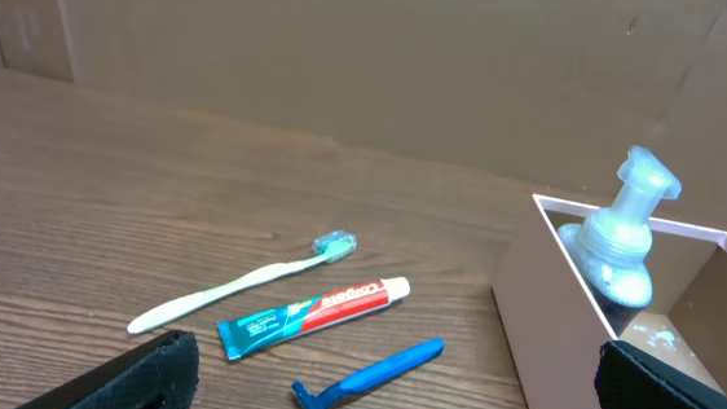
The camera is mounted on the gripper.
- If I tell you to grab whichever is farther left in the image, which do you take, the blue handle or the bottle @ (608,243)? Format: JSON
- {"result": "the blue handle"}
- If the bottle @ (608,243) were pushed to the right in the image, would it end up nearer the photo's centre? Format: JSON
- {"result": "no"}
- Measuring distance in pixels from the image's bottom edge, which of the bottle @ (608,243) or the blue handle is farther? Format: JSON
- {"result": "the bottle"}
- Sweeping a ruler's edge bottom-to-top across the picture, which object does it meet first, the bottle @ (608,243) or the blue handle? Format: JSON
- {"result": "the blue handle"}
